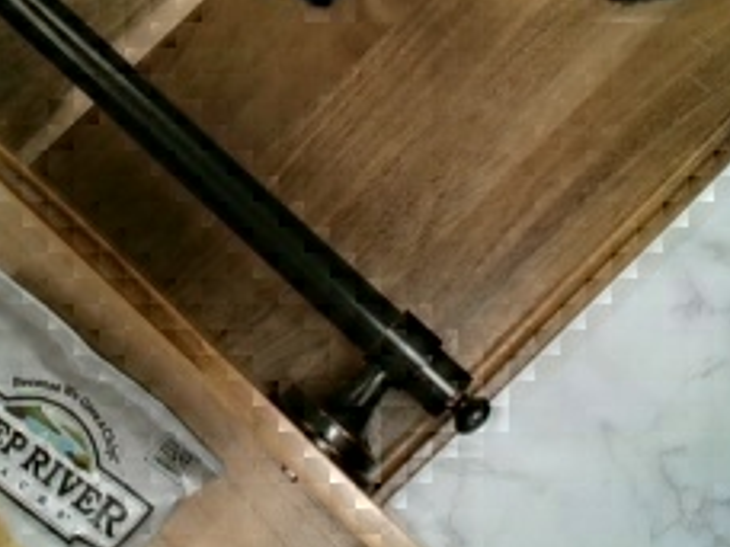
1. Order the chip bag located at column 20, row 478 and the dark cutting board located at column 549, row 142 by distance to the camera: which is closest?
chip bag
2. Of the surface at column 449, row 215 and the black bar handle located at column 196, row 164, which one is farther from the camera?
surface at column 449, row 215
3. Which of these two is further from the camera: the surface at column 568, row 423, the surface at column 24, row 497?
surface at column 568, row 423
